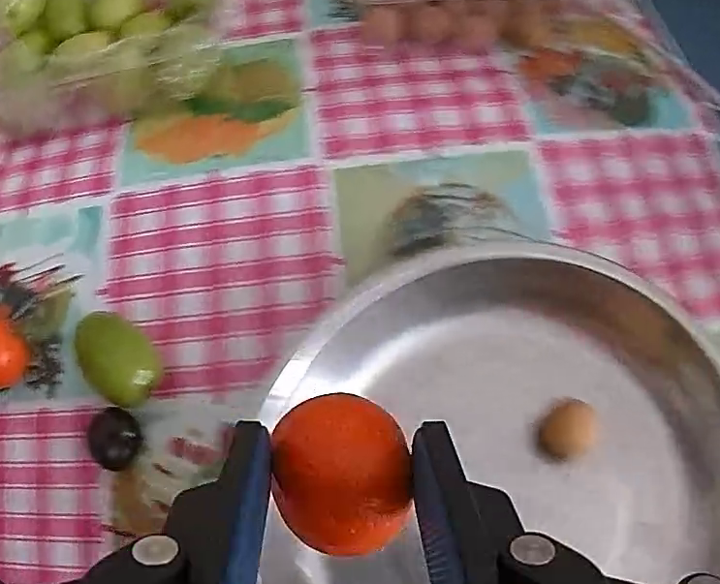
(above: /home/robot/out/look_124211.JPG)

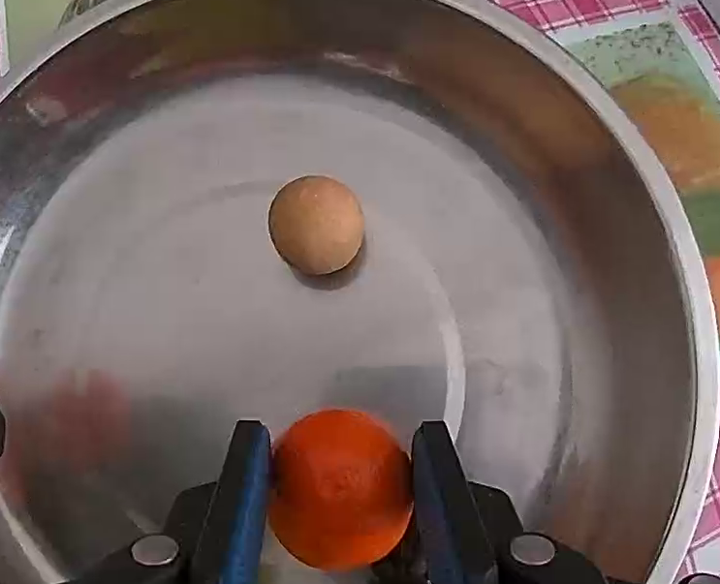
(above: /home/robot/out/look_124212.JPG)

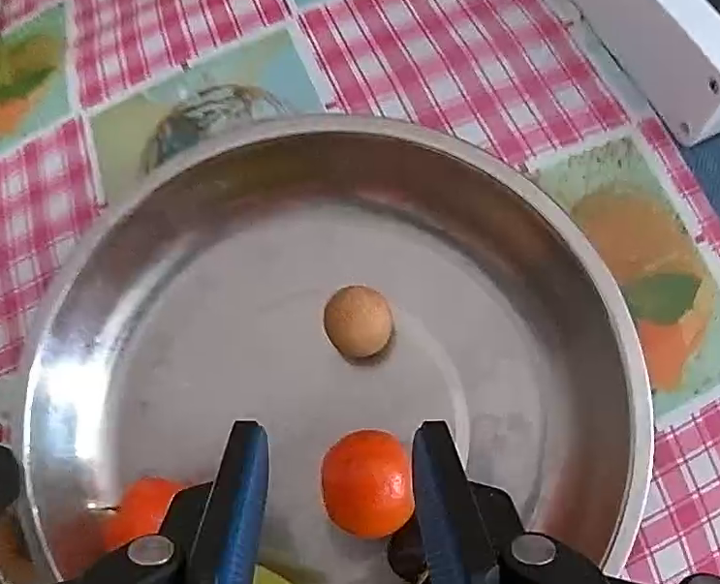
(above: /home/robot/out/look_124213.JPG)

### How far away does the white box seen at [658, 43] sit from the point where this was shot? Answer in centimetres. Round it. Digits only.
23

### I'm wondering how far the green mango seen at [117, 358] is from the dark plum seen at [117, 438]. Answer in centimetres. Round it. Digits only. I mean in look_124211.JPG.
4

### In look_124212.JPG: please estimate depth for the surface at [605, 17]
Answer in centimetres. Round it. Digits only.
18

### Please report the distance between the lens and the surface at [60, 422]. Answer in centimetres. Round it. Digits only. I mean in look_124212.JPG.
17

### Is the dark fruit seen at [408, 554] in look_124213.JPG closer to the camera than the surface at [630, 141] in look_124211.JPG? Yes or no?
yes

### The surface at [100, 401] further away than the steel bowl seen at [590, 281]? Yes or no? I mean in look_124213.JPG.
yes

